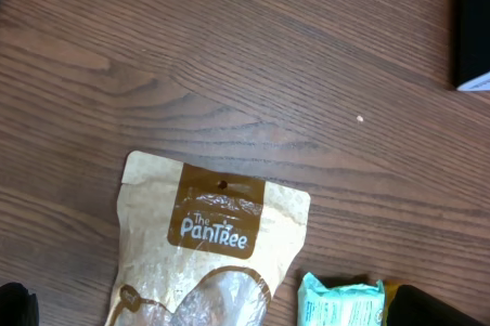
Before approaching the packet located at (x=342, y=311), how far must I move horizontally and vertically to be lined up, in centimetres? Use a full sentence.
Answer: Pointing the fingers straight at the packet located at (x=342, y=311) calls for a shift of 11.6 centimeters right and 15.2 centimeters down.
is it lined up with the Pantree pouch located at (x=214, y=224) within 4.6 centimeters or not
Reply YES or NO.
Answer: NO.
Along the tool's pointing axis, how far past the tip is the Pantree pouch located at (x=214, y=224), in centimetres? Use a full sentence.
Answer: The Pantree pouch located at (x=214, y=224) lies ahead of the gripper tips, along the gripper axis, by 15.7 centimeters.
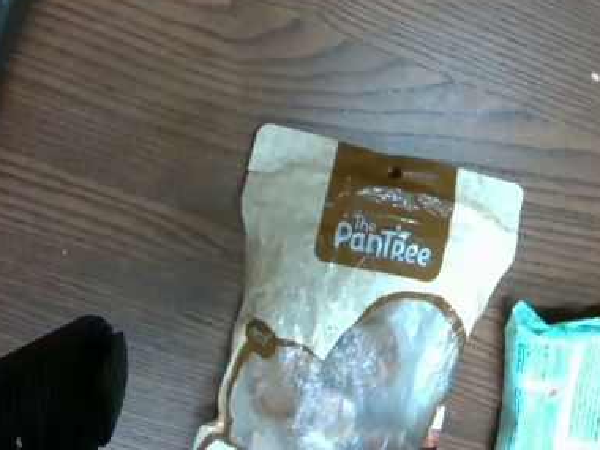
Before approaching the packet located at (x=569, y=357), how far must I move horizontally and vertically to be lined up, in centimetres? Use a full sentence.
Answer: Pointing the fingers straight at the packet located at (x=569, y=357) calls for a shift of 11.6 centimeters right and 15.2 centimeters down.
Along the tool's pointing axis, how far past the tip is the packet located at (x=569, y=357), in centimetres? Use a full sentence.
Answer: The packet located at (x=569, y=357) lies ahead of the gripper tips, along the gripper axis, by 14.2 centimeters.
